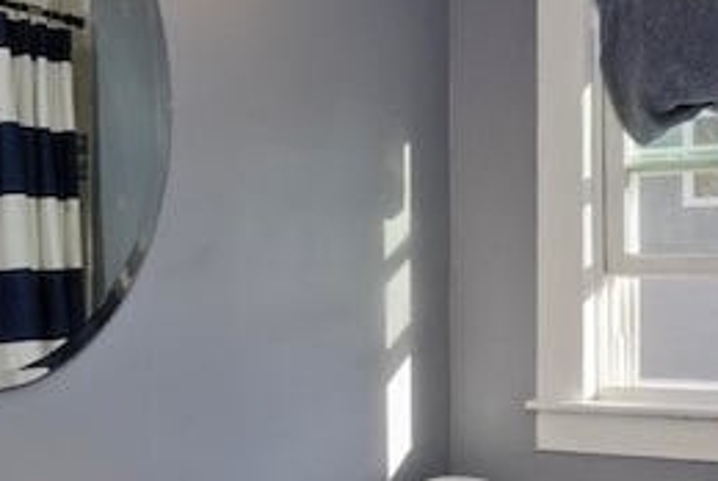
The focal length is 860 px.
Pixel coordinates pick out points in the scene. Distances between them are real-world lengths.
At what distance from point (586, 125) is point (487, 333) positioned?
523 mm

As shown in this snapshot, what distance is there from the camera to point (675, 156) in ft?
6.06

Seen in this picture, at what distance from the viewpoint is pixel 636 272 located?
72.8 inches

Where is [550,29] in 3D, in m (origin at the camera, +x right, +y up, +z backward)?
(0.44, 0.47, -1.96)

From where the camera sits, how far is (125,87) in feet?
4.47

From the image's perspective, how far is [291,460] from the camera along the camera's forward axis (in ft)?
5.14

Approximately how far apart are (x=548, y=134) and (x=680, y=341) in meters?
0.56

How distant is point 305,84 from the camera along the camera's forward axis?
1683mm

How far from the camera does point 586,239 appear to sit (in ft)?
6.17

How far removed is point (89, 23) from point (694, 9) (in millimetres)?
1171

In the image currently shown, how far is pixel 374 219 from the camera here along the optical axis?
1821mm

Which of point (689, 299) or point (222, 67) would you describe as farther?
point (689, 299)

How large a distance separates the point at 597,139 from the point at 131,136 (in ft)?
3.36

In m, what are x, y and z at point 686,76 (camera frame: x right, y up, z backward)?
(0.69, 0.35, -1.78)

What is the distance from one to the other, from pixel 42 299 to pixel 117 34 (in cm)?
40

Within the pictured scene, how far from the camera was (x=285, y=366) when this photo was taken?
1.57m

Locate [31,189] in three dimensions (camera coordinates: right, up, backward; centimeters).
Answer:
(-41, 6, -125)

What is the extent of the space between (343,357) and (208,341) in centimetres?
35

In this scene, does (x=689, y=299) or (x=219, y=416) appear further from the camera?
(x=689, y=299)

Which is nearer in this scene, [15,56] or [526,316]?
[15,56]

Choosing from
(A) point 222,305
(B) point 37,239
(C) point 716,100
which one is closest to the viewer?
(B) point 37,239

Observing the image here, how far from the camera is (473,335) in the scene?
2.02 m

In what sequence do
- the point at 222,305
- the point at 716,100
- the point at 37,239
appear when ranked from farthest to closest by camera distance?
the point at 716,100
the point at 222,305
the point at 37,239
